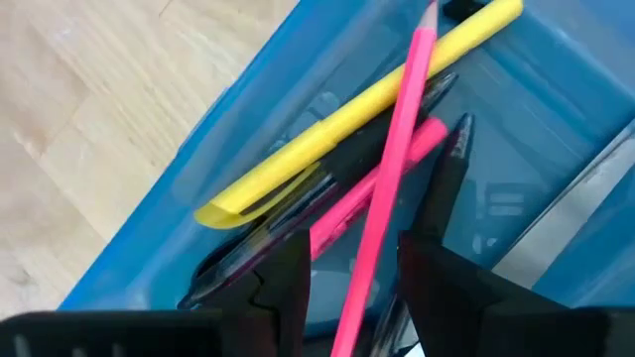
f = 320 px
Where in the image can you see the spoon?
no spoon in view
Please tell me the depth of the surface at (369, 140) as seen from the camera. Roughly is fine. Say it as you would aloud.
eleven centimetres
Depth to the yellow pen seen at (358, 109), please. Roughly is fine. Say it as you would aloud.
eleven centimetres
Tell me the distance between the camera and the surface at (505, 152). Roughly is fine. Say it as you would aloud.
eleven centimetres
